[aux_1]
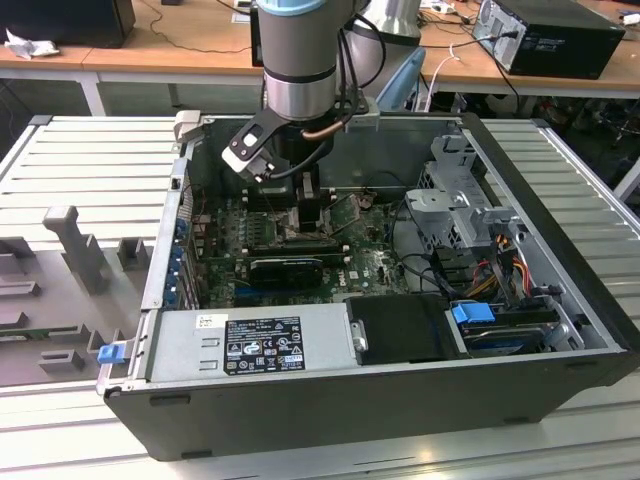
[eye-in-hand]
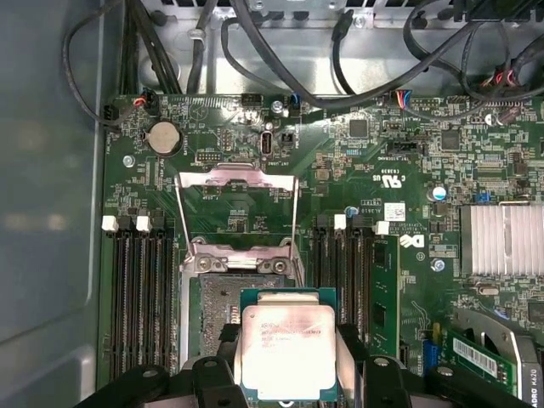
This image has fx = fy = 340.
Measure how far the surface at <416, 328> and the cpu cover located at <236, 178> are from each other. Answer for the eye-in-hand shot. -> about 14.4 cm
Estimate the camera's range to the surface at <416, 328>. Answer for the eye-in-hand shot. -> about 20.5 cm
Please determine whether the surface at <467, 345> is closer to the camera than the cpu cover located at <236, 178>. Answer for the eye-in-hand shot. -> yep
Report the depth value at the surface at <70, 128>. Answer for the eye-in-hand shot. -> about 18.4 cm
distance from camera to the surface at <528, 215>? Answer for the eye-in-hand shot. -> about 20.0 cm
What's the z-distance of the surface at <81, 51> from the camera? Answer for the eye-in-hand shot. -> about 19.2 cm
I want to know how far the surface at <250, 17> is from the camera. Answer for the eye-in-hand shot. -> about 15.3 cm
